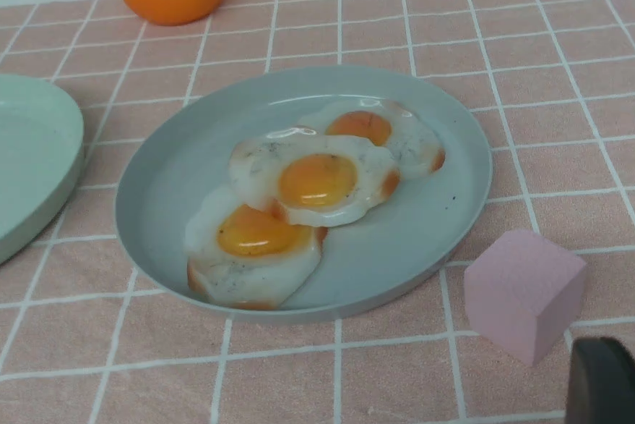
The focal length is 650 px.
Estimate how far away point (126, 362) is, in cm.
27.7
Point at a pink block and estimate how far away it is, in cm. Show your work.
Position in the image: (523, 291)
Endpoints: (490, 340), (554, 243)
Span in pixels = √((554 - 490)² + (340 - 243)²) = 116 px
True span ≈ 4.7 cm
Depth = focal length × true span / span in pixels = 650 × 4.7 / 116 = 26.3 cm
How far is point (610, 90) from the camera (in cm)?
39.1
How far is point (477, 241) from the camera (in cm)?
31.3
